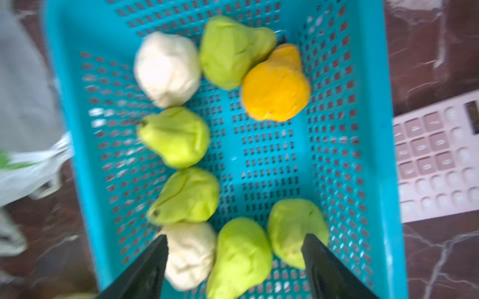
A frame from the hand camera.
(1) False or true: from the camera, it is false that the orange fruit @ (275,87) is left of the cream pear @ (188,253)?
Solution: True
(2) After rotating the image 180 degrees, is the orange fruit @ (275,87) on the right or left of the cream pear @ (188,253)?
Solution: Left
